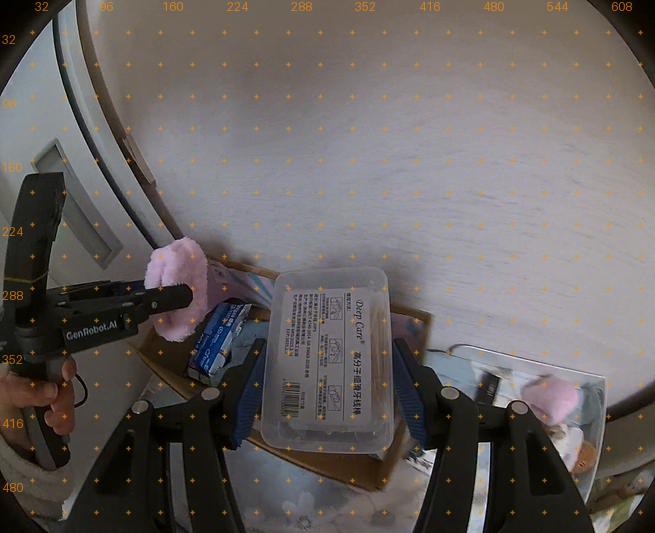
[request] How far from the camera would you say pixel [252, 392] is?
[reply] Approximately 0.085 metres.
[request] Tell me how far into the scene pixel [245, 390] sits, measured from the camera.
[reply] The depth is 0.078 metres.
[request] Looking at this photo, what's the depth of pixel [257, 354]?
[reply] Pixel [257, 354] sits about 0.101 metres away.
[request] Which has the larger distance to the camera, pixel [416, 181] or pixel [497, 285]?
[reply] Pixel [497, 285], by depth.
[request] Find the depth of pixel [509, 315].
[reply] It's 0.192 metres away.
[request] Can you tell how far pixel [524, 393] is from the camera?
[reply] Looks like 0.218 metres.
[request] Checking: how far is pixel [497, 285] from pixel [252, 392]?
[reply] Best guess: 0.204 metres.
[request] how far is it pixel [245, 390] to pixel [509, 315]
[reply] Looks like 0.233 metres.
